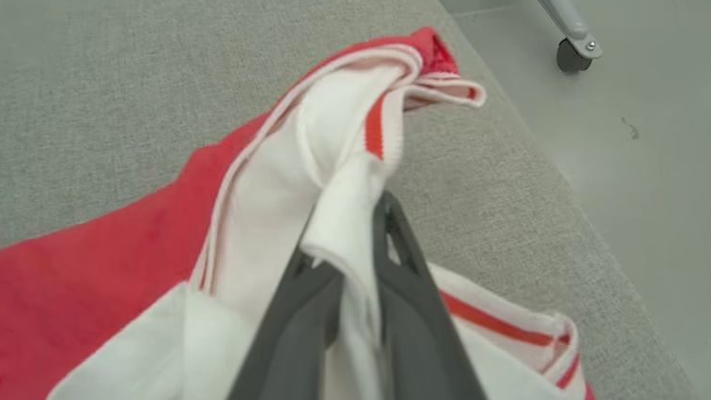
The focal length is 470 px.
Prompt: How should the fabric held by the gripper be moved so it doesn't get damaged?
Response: Lift gently, without tugging.

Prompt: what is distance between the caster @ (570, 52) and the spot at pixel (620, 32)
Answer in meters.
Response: approx. 0.178 m

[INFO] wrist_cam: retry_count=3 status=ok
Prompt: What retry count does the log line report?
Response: The log line reports a retry count of 3.

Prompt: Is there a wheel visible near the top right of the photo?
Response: Yes, there is a wheel near the top right.

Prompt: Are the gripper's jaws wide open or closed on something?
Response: The gripper is closed, pinching some white fabric.

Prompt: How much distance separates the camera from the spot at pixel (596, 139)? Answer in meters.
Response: approx. 0.785 m

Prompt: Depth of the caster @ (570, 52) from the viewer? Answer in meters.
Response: approx. 0.838 m

